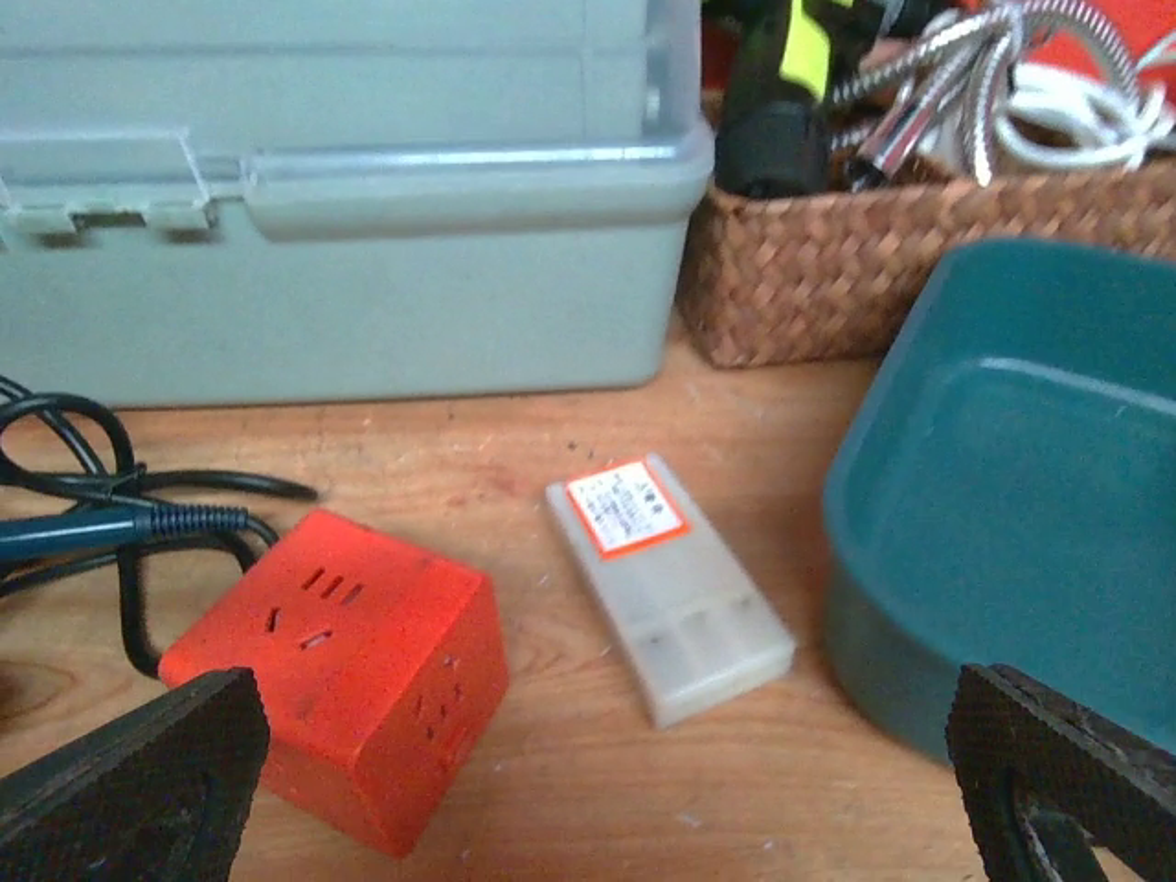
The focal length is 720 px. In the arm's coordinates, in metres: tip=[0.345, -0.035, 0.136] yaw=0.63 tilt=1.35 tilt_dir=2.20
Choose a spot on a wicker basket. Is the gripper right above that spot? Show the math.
Wicker basket: at (791, 280)
Going straight down, the gripper lands: below the picture
Offset right in the picture: about 0.080 m
Offset up in the picture: about 0.242 m
Picture right, in the arm's axes = (cos(yaw), sin(yaw)) = (cos(0.63), sin(0.63)) = (0.808, 0.589)
Picture up, in the arm's axes = (-sin(yaw), cos(yaw)) = (-0.589, 0.808)
Move = offset right * picture right + offset up * picture up = 0.080 * (0.808, 0.589) + 0.242 * (-0.589, 0.808) = (-0.078, 0.243) m
Goal = tip + move = (0.345, -0.035) + (-0.078, 0.243) = (0.267, 0.208) m
Distance to move = sqrt((-0.078)^2 + 0.243^2) = 0.255 m
Lined up (within 0.02 m)? 0.255 >= 0.02, so no
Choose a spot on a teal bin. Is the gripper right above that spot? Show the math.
Teal bin: at (1002, 482)
Going straight down, the gripper lands: below the picture
Offset right in the picture: about 0.160 m
Offset up in the picture: about 0.167 m
Picture right, in the arm's axes = (cos(yaw), sin(yaw)) = (cos(0.63), sin(0.63)) = (0.808, 0.589)
Picture up, in the arm's axes = (-sin(yaw), cos(yaw)) = (-0.589, 0.808)
Move = offset right * picture right + offset up * picture up = 0.160 * (0.808, 0.589) + 0.167 * (-0.589, 0.808) = (0.031, 0.229) m
Goal = tip + move = (0.345, -0.035) + (0.031, 0.229) = (0.376, 0.194) m
Distance to move = sqrt(0.031^2 + 0.229^2) = 0.231 m
Lined up (within 0.02 m)? 0.231 >= 0.02, so no
